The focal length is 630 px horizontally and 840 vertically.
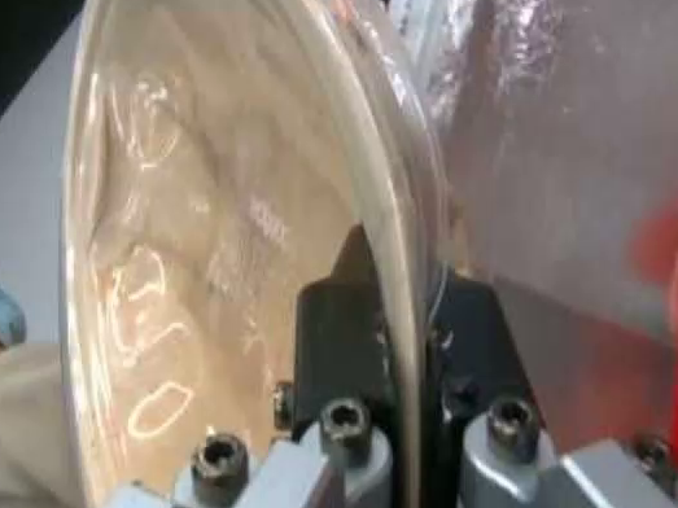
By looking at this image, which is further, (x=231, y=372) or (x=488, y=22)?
(x=488, y=22)

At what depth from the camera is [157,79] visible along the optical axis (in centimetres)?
20.4

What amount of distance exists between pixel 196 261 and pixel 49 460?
0.648m

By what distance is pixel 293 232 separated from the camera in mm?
188

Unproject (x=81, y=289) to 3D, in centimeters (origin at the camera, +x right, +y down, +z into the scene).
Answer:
(-9.2, 1.0, 22.5)

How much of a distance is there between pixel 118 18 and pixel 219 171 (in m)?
0.047

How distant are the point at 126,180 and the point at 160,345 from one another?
45 mm

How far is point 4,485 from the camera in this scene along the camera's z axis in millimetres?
791

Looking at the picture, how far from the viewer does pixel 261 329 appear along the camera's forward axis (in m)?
0.204

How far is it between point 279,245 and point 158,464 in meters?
0.069

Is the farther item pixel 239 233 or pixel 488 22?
pixel 488 22

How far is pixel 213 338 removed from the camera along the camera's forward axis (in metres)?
0.212

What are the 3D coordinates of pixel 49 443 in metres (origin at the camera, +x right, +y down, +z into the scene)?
(-0.350, 0.173, 0.753)

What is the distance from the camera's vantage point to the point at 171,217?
0.214 meters

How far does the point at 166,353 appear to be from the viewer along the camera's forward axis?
21.6 centimetres

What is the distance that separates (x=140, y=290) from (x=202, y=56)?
0.069 m

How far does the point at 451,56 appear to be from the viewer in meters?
0.344

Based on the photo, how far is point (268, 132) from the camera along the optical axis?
185mm

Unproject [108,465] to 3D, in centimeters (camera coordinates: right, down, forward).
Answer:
(-7.8, 5.4, 21.0)
